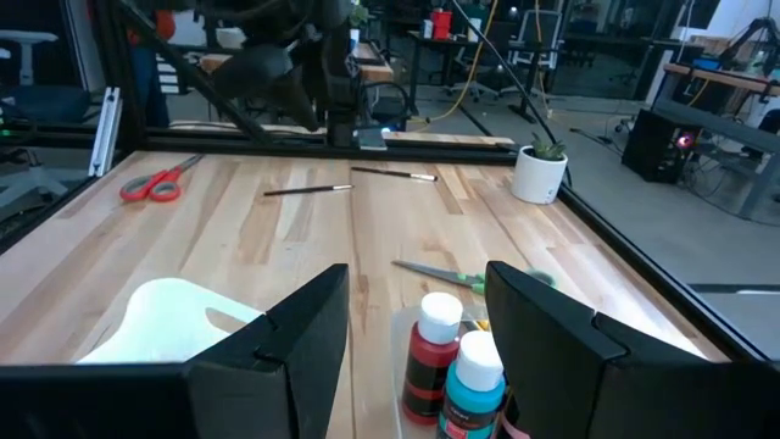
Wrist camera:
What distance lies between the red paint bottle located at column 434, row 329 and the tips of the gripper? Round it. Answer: 14 cm
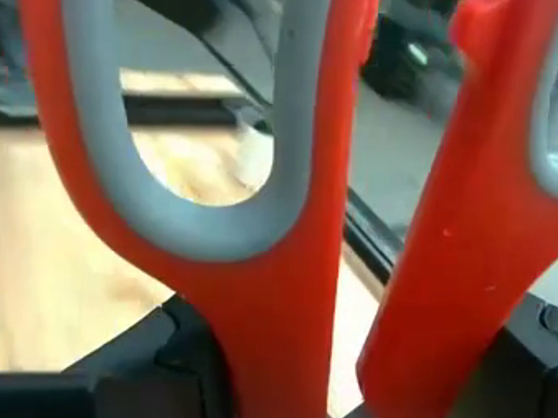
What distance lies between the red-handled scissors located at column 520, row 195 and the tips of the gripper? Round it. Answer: 5 cm
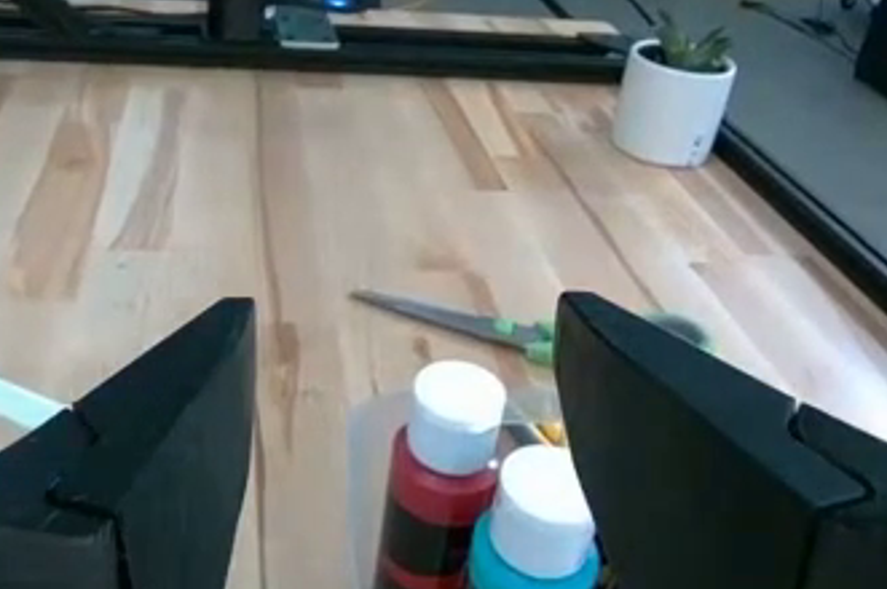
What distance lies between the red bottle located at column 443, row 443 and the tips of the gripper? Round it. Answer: 14 cm
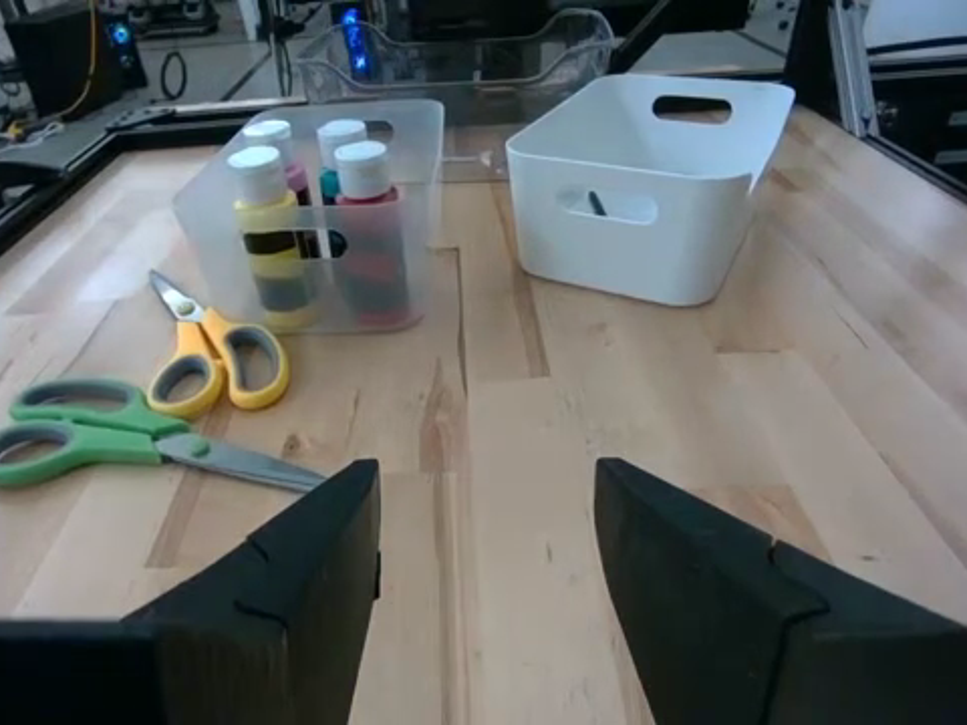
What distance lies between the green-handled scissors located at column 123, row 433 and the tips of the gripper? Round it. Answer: 26 cm
